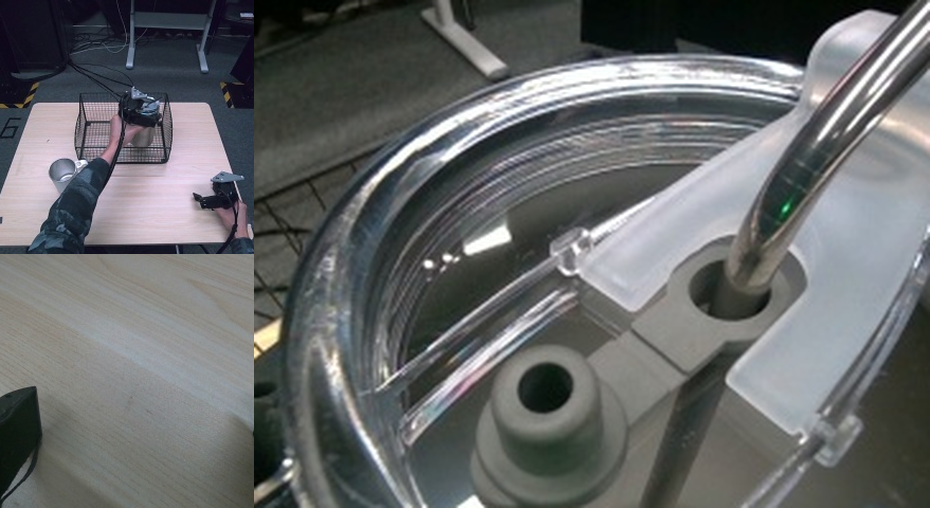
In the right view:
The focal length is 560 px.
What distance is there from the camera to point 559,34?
73.07 inches

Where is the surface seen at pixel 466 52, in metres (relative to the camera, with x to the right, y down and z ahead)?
(-0.374, -0.611, 1.728)

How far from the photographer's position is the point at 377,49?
1.81 meters

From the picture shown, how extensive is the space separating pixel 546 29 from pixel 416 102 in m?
0.55

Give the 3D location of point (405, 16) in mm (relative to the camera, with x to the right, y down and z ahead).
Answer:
(-630, -809, 1960)

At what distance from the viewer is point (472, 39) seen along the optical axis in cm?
176.9

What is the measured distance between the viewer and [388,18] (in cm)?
195.2

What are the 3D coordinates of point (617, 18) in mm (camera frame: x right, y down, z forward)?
(70, -613, 1456)

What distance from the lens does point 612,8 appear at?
145.6cm

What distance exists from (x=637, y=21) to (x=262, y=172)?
3.267 ft

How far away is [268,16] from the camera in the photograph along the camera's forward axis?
185.8cm

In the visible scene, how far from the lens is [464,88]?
64.92 inches

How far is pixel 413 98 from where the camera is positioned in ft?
5.32

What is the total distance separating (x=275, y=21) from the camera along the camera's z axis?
6.153ft
